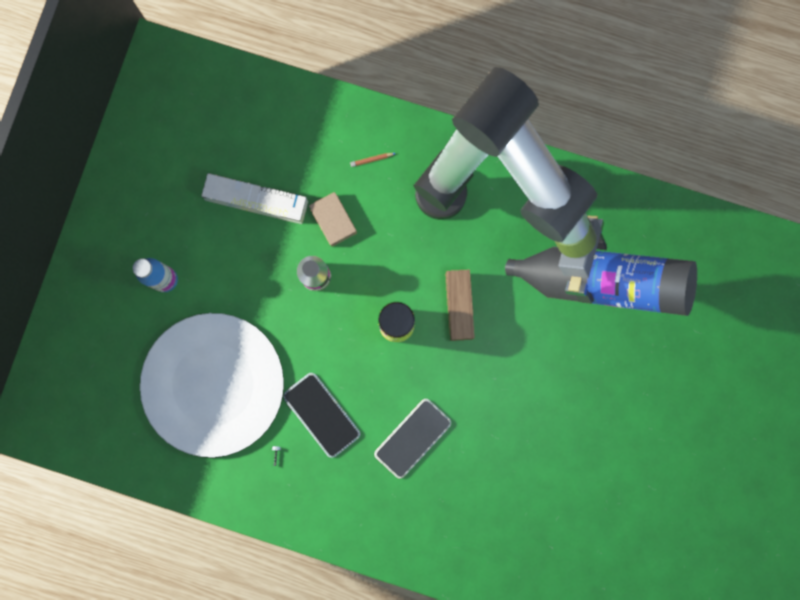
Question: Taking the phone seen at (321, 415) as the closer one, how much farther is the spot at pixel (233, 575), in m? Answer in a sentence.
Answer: Depth difference is 0.63 m.

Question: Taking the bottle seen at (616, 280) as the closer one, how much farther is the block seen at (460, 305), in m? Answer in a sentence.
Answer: Depth difference is 0.25 m.

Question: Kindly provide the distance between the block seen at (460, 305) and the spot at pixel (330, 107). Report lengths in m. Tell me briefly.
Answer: Estimated: 0.47 m.

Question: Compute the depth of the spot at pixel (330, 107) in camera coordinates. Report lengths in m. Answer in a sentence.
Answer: The spot at pixel (330, 107) sits about 1.80 m away.

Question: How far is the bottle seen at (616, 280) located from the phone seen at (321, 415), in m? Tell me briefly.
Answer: Roughly 0.61 m in a straight line.

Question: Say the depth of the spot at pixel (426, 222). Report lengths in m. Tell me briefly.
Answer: About 1.78 m.

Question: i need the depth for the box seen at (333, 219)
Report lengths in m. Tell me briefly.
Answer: 1.75 m, roughly.

